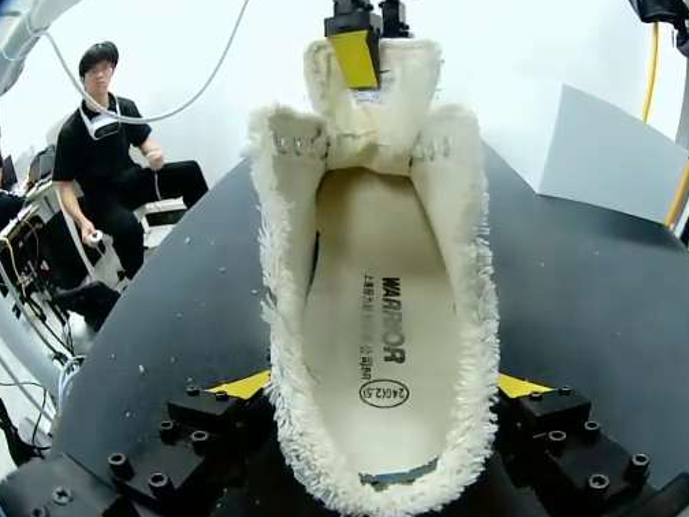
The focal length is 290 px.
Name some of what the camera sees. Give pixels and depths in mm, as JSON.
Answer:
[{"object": "insole", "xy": [380, 307], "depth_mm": 121}, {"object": "tongue", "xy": [360, 107], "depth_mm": 151}]

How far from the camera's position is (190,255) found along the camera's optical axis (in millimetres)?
205

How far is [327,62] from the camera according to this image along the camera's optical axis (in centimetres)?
13.6

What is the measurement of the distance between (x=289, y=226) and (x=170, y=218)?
84.00 inches

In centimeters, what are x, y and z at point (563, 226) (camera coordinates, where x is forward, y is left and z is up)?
(22.4, -21.3, 3.5)

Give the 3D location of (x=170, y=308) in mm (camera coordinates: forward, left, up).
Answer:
(160, 113, -30)

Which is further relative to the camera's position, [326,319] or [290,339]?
[326,319]

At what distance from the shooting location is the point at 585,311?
0.458ft

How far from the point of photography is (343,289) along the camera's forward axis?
12.8 cm

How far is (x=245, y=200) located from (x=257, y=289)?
0.137 meters

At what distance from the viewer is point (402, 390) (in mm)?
93

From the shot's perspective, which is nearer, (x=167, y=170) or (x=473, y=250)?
(x=473, y=250)

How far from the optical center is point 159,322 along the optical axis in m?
0.151

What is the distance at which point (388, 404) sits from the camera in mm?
89

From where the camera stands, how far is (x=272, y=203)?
0.093m

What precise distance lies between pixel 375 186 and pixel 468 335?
10.3 cm

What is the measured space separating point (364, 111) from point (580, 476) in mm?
181

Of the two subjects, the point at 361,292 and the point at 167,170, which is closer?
the point at 361,292
